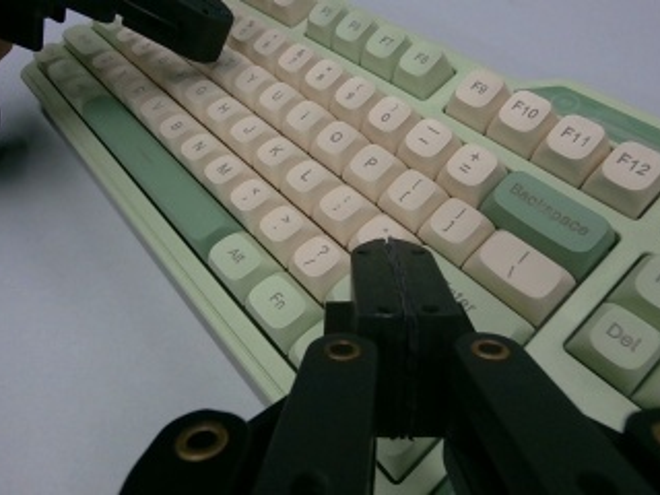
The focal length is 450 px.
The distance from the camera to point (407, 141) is 0.155 m.
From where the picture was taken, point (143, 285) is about 0.187 m away.
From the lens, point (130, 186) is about 0.187 m away.
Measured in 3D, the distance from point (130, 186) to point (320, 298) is 0.102 m.
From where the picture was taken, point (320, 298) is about 0.138 m away.
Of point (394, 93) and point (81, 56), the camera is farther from point (81, 56).
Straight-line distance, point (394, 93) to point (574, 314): 0.106 m.
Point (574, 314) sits 0.120 m from the camera.
